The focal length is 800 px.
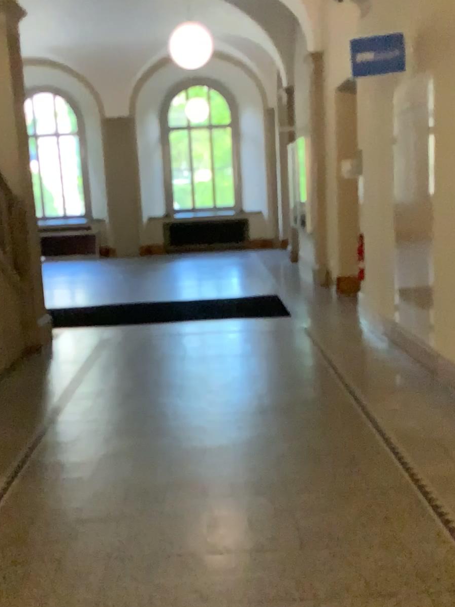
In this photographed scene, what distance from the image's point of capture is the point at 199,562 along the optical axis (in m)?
3.16

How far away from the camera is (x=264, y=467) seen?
4.18 metres

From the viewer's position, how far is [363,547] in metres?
3.23

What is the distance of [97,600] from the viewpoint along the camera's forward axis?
9.52 feet

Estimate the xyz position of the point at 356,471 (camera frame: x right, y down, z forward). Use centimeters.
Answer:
(65, 85, 405)

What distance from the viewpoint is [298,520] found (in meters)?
3.50

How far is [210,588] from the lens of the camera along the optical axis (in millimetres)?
2948

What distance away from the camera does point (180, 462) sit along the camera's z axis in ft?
14.1

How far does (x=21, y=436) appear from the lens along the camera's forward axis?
16.2ft

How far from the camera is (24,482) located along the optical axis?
415 centimetres
